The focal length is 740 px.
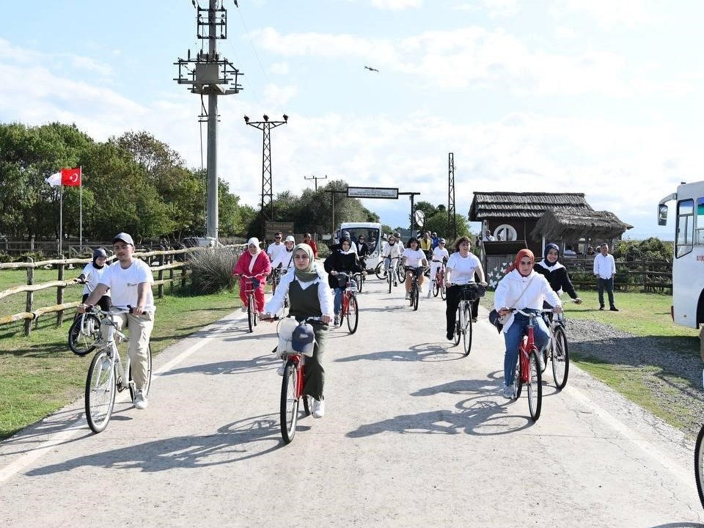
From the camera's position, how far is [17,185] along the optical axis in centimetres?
5737

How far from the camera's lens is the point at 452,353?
1136 cm

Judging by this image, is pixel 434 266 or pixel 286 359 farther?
pixel 434 266

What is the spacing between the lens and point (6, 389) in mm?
8650

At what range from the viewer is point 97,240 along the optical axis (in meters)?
62.0

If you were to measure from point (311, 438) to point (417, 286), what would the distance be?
465 inches

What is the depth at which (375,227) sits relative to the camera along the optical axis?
1319 inches

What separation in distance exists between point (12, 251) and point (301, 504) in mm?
49070

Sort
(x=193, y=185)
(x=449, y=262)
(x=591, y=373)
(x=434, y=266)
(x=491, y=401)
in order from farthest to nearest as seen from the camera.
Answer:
(x=193, y=185) → (x=434, y=266) → (x=449, y=262) → (x=591, y=373) → (x=491, y=401)

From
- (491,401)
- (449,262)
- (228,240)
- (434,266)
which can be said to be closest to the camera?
(491,401)

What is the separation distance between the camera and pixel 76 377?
9.45 meters

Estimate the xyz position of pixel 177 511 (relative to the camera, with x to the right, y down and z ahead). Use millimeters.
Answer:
(-1096, 1552, 4657)

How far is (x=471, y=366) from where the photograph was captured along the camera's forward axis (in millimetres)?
10237

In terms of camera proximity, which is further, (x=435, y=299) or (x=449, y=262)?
(x=435, y=299)

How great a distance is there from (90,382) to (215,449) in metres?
1.31

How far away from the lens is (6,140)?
58.6 m

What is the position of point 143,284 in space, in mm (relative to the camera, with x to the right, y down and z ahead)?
(-2029, 196, 7227)

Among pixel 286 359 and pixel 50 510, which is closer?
pixel 50 510

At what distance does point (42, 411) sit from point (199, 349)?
407 cm

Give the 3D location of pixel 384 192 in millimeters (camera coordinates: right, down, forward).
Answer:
(2776, -6067, 62886)

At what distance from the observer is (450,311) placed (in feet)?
39.9

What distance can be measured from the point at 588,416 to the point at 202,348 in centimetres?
630

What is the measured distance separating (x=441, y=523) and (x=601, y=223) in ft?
98.7
